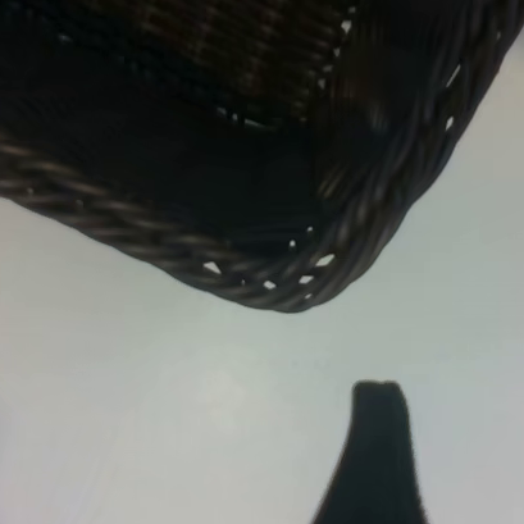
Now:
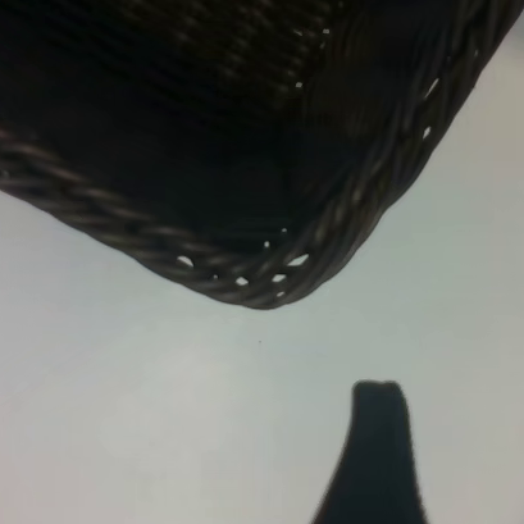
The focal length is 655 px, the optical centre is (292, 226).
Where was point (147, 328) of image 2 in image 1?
[177, 339]
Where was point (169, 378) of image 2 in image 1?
[198, 388]
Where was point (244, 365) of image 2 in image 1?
[271, 376]
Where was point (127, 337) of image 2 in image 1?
[157, 347]
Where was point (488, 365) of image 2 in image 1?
[518, 379]
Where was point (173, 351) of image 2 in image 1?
[202, 362]
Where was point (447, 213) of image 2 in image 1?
[475, 225]
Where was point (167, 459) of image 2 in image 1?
[195, 469]
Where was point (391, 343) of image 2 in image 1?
[419, 356]
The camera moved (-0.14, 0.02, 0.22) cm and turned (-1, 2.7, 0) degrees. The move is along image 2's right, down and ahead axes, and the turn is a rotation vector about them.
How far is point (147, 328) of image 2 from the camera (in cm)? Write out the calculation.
Match in image 1: (177, 339)
Lens distortion: small
Without the rotation = (177, 339) rotated by (1, -2.7, 0) degrees = (145, 328)
Shift in x = 145 - 147 = -2 px, too small to triangulate
Estimated depth: about 23.0 cm
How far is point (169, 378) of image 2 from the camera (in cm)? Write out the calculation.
Match in image 1: (198, 388)
Lens distortion: small
Without the rotation = (198, 388) rotated by (1, -2.7, 0) degrees = (167, 377)
Shift in x = 167 - 169 = -2 px, too small to triangulate
Estimated depth: about 23.1 cm
